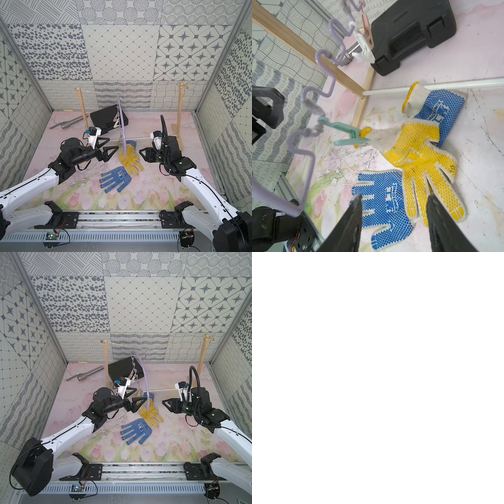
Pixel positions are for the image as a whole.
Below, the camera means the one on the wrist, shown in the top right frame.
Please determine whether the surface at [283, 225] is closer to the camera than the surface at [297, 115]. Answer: Yes.
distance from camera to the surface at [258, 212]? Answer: 41.2 centimeters.
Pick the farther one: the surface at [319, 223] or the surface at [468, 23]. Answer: The surface at [319, 223].
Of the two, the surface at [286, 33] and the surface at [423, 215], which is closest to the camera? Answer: The surface at [423, 215].
